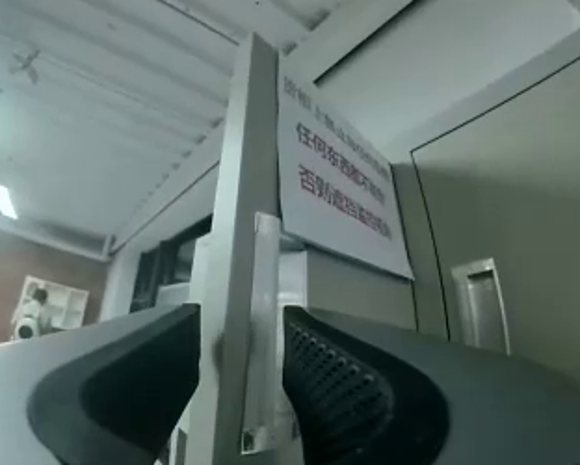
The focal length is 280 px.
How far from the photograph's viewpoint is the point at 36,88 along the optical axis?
4.154 ft

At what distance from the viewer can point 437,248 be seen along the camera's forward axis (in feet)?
0.95

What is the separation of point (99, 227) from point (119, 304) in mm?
1263

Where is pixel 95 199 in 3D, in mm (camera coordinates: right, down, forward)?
(-2356, -311, 2925)

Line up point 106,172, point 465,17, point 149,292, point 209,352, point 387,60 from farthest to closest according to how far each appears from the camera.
point 149,292 > point 106,172 > point 387,60 > point 465,17 > point 209,352

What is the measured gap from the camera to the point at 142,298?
355.1 centimetres

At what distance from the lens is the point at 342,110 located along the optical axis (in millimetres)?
1119

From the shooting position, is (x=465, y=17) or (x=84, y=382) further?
(x=465, y=17)

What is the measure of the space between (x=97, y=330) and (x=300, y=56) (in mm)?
1468

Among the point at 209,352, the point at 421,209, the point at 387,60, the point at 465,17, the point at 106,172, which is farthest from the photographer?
the point at 106,172

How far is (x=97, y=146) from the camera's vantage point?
1938 millimetres

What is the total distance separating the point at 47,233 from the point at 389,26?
522.1 cm

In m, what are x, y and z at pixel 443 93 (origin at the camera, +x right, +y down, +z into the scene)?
(0.499, -0.409, 0.776)

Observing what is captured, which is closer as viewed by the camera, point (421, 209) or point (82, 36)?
point (421, 209)

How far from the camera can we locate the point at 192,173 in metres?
2.10

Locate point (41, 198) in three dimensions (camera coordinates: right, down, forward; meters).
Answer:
(-3.277, -0.303, 2.874)

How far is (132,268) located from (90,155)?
2.23m

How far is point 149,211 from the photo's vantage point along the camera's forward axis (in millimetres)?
2880

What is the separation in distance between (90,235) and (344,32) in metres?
4.93

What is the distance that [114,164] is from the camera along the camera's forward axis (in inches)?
87.40

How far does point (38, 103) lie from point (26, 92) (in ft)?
0.41

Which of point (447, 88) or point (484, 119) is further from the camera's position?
point (447, 88)

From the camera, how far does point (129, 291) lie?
3.73 m
